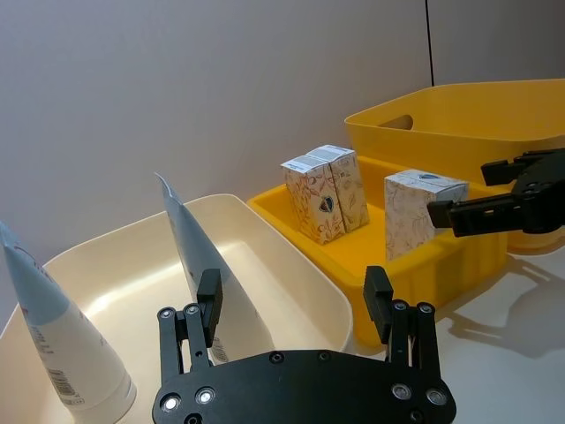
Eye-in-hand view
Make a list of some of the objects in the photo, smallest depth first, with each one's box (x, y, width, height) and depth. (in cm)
1. white squeeze tube: [156, 174, 118, 188]; 23.4 cm
2. white squeeze tube: [0, 222, 137, 202]; 25.1 cm
3. yellow plastic bin: [248, 156, 259, 190]; 27.5 cm
4. small patterned box: [385, 170, 83, 91]; 29.8 cm
5. small patterned box: [281, 156, 63, 88]; 39.4 cm
6. small patterned box: [306, 145, 63, 87]; 40.2 cm
7. cream plastic bin: [0, 194, 352, 230]; 45.5 cm
8. yellow plastic bin: [345, 80, 220, 170]; 56.6 cm

